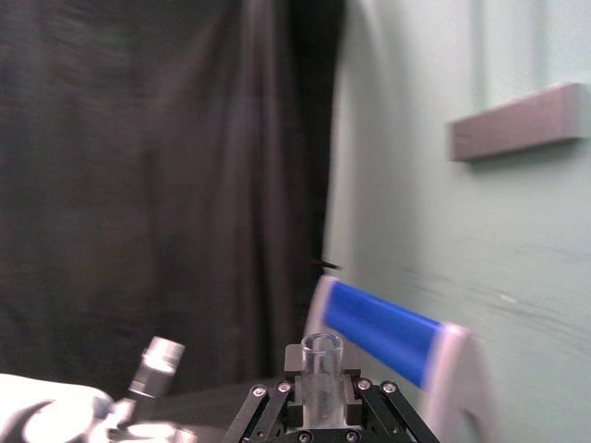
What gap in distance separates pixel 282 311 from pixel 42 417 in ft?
2.037

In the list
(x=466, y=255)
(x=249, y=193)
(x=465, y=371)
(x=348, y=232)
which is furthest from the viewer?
(x=348, y=232)

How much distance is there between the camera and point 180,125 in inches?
47.24

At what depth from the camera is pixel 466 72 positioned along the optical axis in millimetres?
791

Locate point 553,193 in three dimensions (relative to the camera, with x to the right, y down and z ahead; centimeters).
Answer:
(44.3, -5.9, 62.7)

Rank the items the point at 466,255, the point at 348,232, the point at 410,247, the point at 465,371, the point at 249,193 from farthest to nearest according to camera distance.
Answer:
the point at 348,232 > the point at 249,193 > the point at 410,247 > the point at 466,255 > the point at 465,371

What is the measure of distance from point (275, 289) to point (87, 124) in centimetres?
81.0

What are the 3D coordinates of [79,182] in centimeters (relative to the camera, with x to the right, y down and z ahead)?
(-70.4, -14.5, 115.8)

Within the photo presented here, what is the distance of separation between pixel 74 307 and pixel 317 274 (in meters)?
0.808

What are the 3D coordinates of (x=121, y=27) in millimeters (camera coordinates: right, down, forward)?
(-570, -643, 1155)

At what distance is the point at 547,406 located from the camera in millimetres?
652

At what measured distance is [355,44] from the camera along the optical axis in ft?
4.055

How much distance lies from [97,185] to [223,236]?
17.25 inches

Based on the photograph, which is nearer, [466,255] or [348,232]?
[466,255]

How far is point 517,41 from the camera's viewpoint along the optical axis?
676 mm

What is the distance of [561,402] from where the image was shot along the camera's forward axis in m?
0.626

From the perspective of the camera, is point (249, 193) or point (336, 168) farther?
point (336, 168)

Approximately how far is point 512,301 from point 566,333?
4.31 inches

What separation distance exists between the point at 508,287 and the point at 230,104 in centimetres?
97.0

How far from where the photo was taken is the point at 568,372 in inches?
24.18

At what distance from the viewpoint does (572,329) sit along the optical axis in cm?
60.5

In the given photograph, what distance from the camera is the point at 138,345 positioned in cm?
121.2

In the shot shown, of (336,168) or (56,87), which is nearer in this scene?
(56,87)
